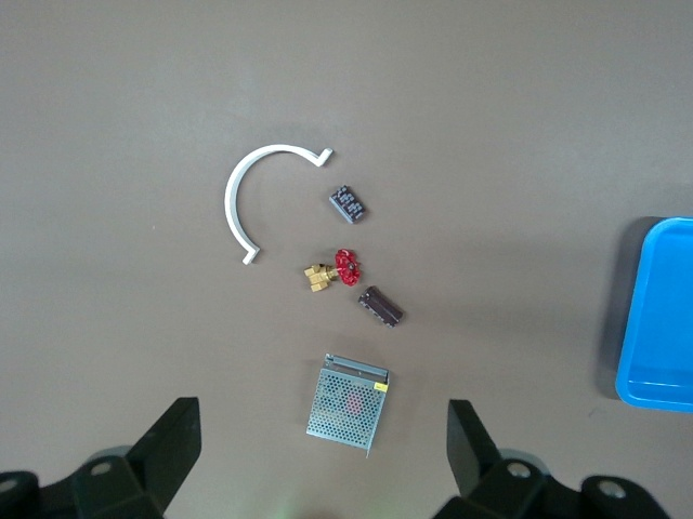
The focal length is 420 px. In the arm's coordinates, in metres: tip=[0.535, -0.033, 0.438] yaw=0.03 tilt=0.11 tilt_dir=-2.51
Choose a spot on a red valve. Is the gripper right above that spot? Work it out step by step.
Red valve: at (344, 258)
Where the gripper would land: (370, 261)
Offset right in the image ~ -0.033 m
Offset up in the image ~ 0.009 m
Image right, in the arm's axes = (cos(yaw), sin(yaw)) = (cos(0.03), sin(0.03)) = (1.000, 0.030)
Image up, in the arm's axes = (-sin(yaw), cos(yaw)) = (-0.030, 1.000)
Move = offset right * image right + offset up * image up = -0.033 * (1.000, 0.030) + 0.009 * (-0.030, 1.000) = (-0.033, 0.008) m
Goal = tip + move = (0.535, -0.033) + (-0.033, 0.008) = (0.502, -0.025) m
Length of the move = sqrt((-0.033)**2 + 0.008**2) = 0.034 m
Lined up (within 0.02 m)? 0.034 >= 0.02, so no
